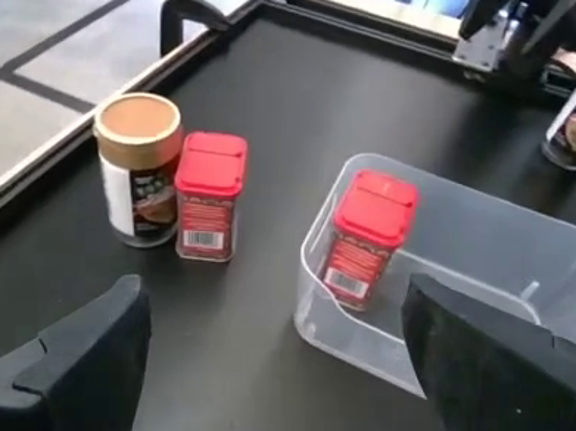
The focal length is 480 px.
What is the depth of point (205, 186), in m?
0.360
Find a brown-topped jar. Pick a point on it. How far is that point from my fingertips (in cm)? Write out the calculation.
Where the fingertips would meet: at (275, 305), depth ≈ 11.0 cm
Brown-topped jar: at (136, 124), depth ≈ 36.5 cm
Forward = object depth − fingertip depth = 36.5 − 11.0 = 25.5 cm
Right of the fingertips ≈ -8.3 cm
Down from the fingertips ≈ -9.4 cm
Distance = √(forward² + right² + down²) = √(25.5² + (-8.3)² + (-9.4)²) = 28.4 cm
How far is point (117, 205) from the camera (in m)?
0.391
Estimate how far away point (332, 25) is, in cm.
75.8
